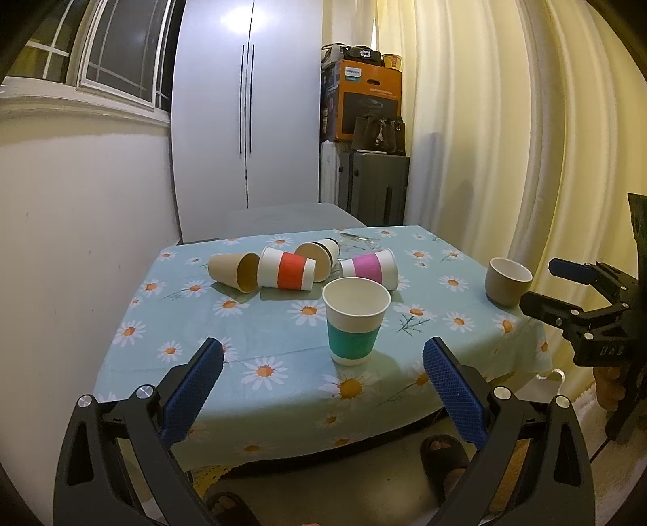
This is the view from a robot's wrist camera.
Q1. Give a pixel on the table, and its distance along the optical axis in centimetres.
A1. <283, 389>, 25.7 centimetres

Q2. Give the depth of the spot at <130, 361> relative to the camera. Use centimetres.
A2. 25.4 centimetres

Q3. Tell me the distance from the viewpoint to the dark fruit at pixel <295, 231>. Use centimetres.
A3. no dark fruit in this image

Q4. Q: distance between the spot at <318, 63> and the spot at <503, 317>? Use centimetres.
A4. 177.4 centimetres

